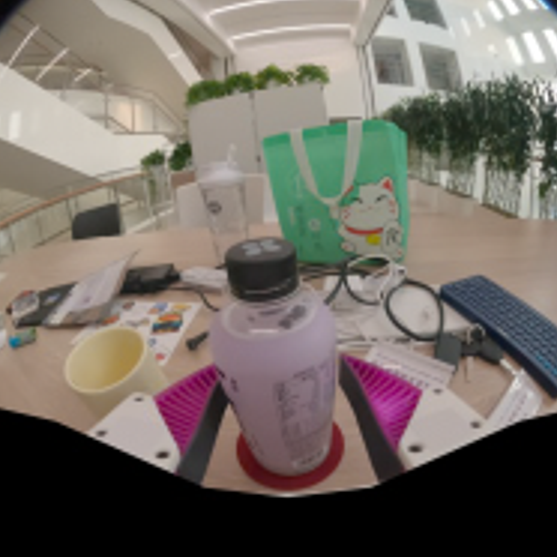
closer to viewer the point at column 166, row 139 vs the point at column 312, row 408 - the point at column 312, row 408
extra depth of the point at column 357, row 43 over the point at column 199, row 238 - 3.74 m
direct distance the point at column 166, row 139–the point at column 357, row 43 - 5.67 m
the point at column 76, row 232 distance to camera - 1.37 m
